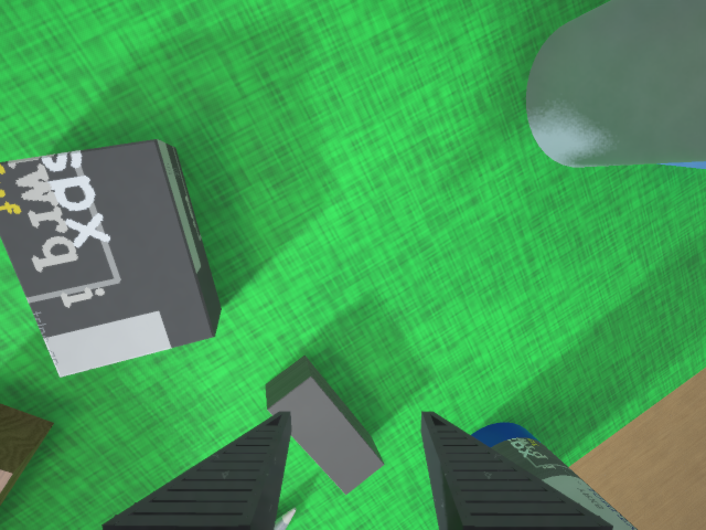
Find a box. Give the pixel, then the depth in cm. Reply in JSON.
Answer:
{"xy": [108, 253], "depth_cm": 12.6}

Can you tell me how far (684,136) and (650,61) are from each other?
30 millimetres

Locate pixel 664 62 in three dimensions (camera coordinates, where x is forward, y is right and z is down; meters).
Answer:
(0.127, 0.106, -0.069)

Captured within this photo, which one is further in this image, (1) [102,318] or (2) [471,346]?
(2) [471,346]

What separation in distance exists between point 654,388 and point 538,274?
0.457ft

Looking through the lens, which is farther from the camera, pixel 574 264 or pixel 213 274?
pixel 574 264

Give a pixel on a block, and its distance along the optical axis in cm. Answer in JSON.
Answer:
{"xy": [323, 425], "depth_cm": 17.5}

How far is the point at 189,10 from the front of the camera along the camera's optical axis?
146 mm

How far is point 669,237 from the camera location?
0.775 ft

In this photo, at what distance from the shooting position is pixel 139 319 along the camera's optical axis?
0.133 m

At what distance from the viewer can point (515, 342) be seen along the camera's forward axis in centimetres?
22.2

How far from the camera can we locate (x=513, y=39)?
183 millimetres

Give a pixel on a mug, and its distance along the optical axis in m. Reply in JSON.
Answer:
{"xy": [622, 85], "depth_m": 0.143}

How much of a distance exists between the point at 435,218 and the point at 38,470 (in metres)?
0.218

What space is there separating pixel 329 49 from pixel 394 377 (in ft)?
0.539

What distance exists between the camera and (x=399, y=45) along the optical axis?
17.0 cm

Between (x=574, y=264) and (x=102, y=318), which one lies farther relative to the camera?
(x=574, y=264)

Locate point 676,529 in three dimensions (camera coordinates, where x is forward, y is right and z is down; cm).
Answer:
(169.6, 146.7, 119.7)

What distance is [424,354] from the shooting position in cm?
20.7

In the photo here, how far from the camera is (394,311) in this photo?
0.647 ft
